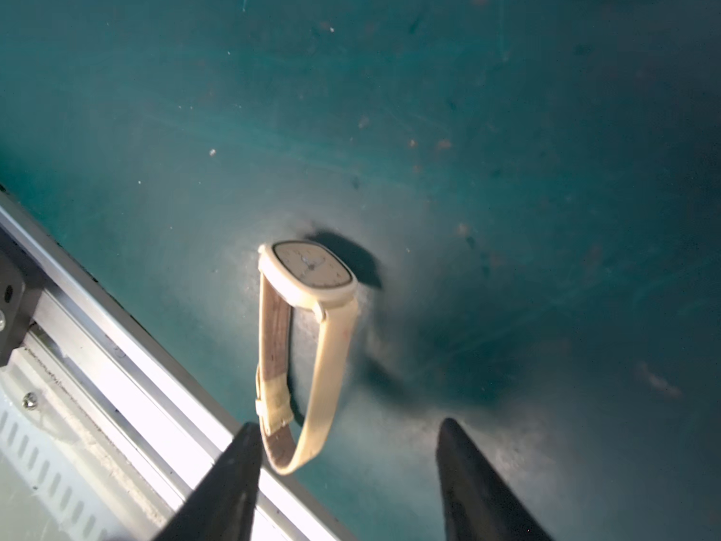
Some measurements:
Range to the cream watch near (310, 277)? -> 4.4 in
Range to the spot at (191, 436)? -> 6.4 in
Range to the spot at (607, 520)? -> 4.8 in
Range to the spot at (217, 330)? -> 6.1 in
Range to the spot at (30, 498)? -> 7.6 in
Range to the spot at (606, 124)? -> 4.5 in
